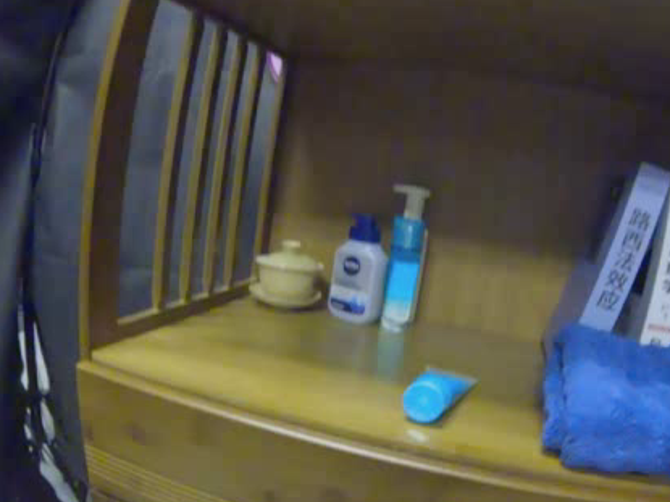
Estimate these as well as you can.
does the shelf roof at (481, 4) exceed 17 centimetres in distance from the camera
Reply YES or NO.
YES
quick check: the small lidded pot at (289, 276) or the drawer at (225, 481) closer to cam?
drawer
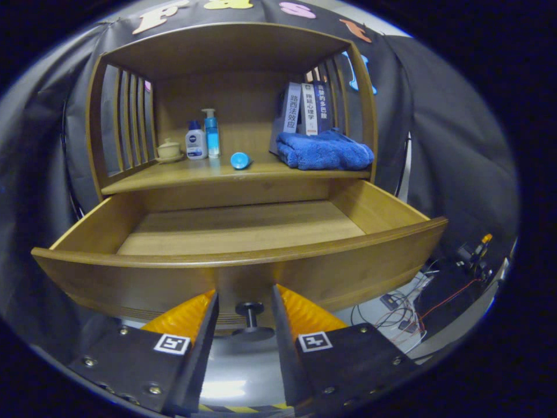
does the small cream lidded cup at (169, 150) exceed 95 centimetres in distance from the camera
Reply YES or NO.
NO
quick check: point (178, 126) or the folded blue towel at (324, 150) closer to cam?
folded blue towel at (324, 150)
